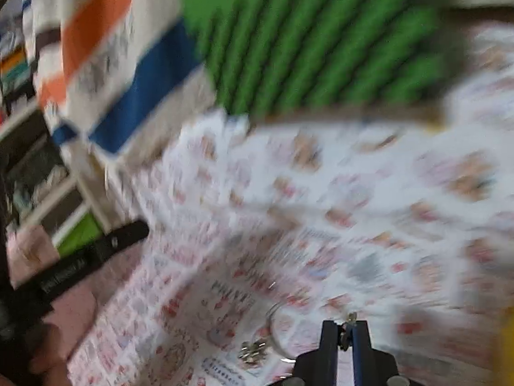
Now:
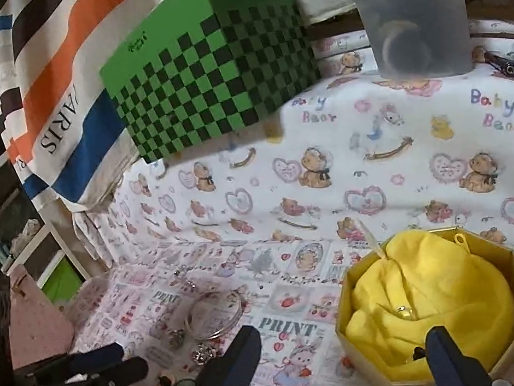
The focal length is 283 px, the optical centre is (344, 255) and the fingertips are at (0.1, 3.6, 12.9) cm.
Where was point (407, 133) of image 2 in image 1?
out of view
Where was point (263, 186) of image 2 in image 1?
[393, 180]
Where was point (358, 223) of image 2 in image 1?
[493, 246]
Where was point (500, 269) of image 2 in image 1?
out of view
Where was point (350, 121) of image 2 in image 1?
out of view
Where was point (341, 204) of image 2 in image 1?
[487, 222]
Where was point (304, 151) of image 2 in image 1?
[468, 154]
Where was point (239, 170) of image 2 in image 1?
[365, 154]
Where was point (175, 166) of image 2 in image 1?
[266, 131]
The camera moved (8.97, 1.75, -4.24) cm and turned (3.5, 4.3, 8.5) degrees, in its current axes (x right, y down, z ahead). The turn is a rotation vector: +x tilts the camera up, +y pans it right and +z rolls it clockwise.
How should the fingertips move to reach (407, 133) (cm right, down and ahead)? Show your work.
In image 1: out of view, so can't triangulate
Estimated depth ≈ 18.3 cm
Right of the camera ≈ 4.5 cm
Down from the camera ≈ -8.6 cm
From the fingertips = (right, down, depth) − fingertips = (4.5, -8.6, 18.3) − (0.1, 3.6, 12.9) = (4.4, -12.2, 5.4) cm
Would the fingertips close on that exact spot? no
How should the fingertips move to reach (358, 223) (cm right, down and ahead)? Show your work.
In image 1: (493, 246)
Lens distortion: too large to triangulate
Estimated depth ≈ 25.7 cm
Right of the camera = (x − centre x) × depth ÷ focal length = (358 − 344) × 25.7 ÷ 283 = 1.3 cm
Down from the camera = (y − centre y) × depth ÷ focal length = (223 − 255) × 25.7 ÷ 283 = -2.9 cm
From the fingertips = (right, down, depth) − fingertips = (1.3, -2.9, 25.7) − (0.1, 3.6, 12.9) = (1.2, -6.5, 12.8) cm
Would the fingertips close on that exact spot? no
